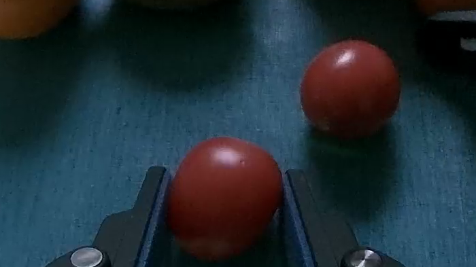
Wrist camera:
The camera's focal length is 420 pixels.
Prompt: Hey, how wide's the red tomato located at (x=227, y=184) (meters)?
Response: That'd be about 0.028 meters.

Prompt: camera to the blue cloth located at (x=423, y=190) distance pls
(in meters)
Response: Close to 0.122 meters.

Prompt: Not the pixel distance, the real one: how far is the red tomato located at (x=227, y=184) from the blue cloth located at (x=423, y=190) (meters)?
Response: Straight line: 0.068 meters.

